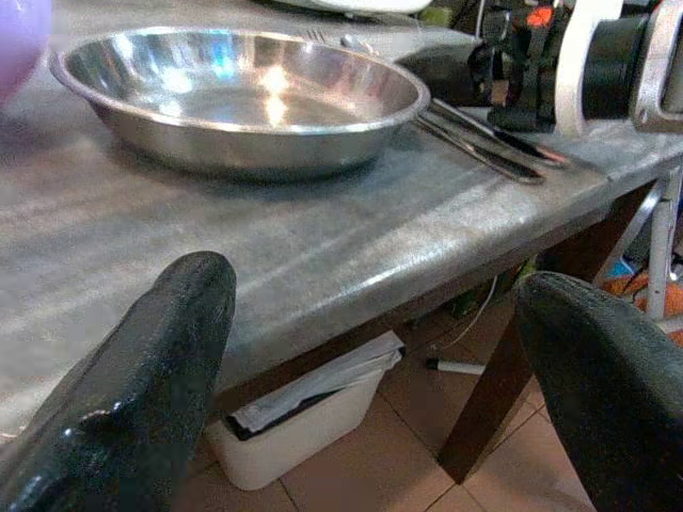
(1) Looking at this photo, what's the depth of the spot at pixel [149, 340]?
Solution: 6.4 cm
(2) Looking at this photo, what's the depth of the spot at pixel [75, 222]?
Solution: 13.5 cm
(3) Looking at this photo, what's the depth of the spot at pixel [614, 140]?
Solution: 25.2 cm
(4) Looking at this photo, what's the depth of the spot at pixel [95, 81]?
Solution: 18.1 cm
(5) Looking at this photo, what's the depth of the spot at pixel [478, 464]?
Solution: 82.3 cm
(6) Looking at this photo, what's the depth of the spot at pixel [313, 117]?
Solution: 22.5 cm
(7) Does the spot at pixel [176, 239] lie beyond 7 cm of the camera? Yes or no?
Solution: yes
